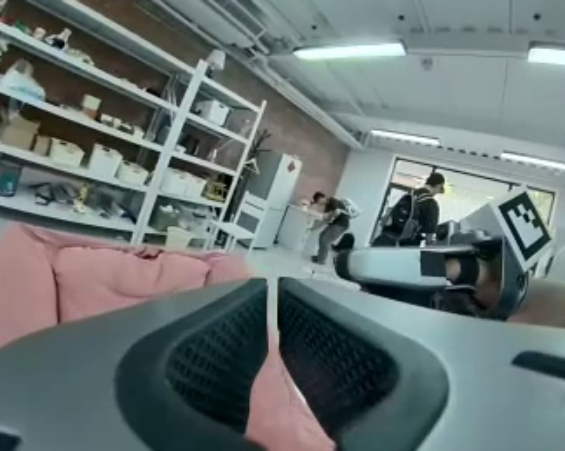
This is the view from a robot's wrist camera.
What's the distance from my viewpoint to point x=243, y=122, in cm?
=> Roughly 383.5 cm from the viewpoint.
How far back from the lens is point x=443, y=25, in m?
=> About 1.870 m.
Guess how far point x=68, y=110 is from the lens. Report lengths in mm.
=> Close to 1874 mm.
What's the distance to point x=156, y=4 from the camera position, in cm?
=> Its depth is about 231.9 cm.
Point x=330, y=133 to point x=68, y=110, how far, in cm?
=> Estimated: 527.8 cm.
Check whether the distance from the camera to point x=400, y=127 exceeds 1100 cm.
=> No.
